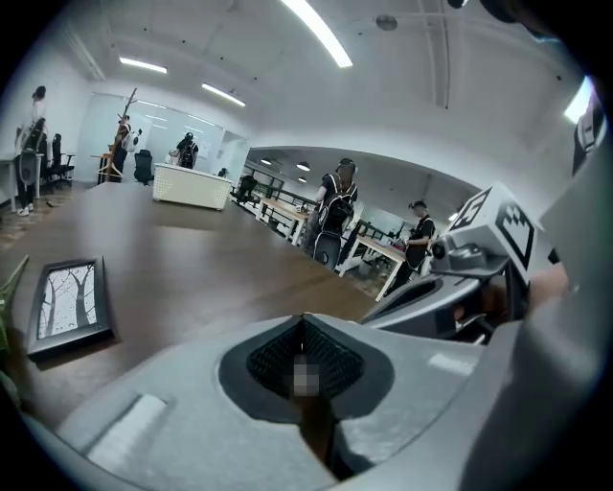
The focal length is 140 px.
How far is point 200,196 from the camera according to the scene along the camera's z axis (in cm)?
54.3

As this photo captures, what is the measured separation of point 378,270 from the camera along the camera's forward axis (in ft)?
11.484

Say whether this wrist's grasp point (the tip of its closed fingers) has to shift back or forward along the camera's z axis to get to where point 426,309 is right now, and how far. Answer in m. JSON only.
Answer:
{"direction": "back", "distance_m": 0.029}

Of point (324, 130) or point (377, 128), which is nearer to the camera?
point (377, 128)

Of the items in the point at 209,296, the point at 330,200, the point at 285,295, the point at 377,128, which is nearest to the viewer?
the point at 209,296

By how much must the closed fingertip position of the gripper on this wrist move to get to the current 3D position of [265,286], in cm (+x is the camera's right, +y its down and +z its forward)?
(-8.1, 3.1, 16.2)

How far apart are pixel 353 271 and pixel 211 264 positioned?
9.458ft

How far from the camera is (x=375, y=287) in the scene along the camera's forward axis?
8.043 feet

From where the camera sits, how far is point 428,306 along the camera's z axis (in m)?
0.081

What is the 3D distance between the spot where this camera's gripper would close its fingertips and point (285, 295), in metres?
0.169

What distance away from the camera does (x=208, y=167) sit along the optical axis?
3.750 m

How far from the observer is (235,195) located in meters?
3.817

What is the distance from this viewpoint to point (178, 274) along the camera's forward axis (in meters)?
0.197

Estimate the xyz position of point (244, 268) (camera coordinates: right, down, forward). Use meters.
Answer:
(-0.127, 0.055, 0.301)

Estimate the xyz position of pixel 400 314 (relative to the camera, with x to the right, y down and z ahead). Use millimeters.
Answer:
(76, 55, 93)

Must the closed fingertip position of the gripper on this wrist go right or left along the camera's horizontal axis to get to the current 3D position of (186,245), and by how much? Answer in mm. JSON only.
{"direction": "left", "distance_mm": 274}

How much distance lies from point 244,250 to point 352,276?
249.9 centimetres

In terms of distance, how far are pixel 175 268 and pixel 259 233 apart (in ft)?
1.156

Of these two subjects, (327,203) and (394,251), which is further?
(394,251)

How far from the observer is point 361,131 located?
2.111m

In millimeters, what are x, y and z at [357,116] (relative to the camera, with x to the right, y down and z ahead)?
(1027, -2378, 2115)

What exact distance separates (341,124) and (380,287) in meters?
3.274

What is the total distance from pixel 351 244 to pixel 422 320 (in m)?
2.424

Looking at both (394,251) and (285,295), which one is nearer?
(285,295)

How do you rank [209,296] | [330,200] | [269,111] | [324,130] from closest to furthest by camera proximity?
[209,296] → [330,200] → [324,130] → [269,111]

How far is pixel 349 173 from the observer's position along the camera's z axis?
1363 millimetres

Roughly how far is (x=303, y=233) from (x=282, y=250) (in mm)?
1257
